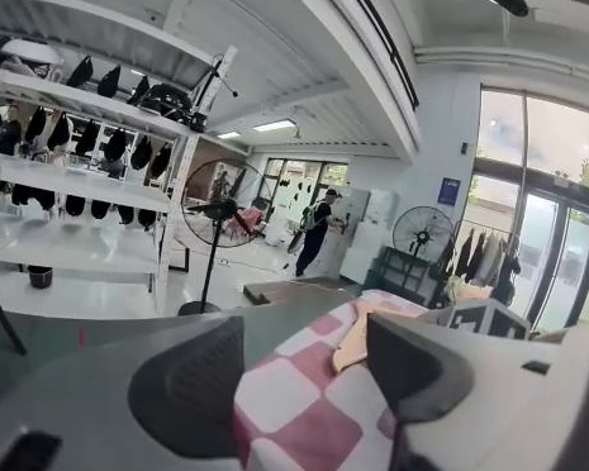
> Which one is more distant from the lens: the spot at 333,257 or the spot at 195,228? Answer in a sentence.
As for the spot at 333,257 and the spot at 195,228, the farther away is the spot at 333,257.
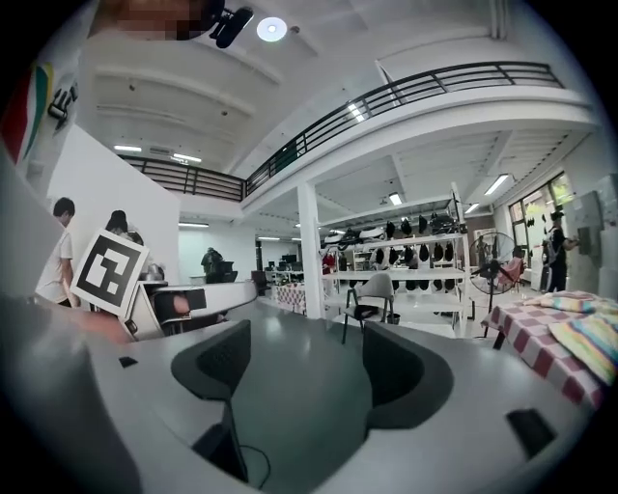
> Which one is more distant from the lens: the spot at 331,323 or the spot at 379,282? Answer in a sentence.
As for the spot at 331,323 and the spot at 379,282, the farther away is the spot at 331,323.
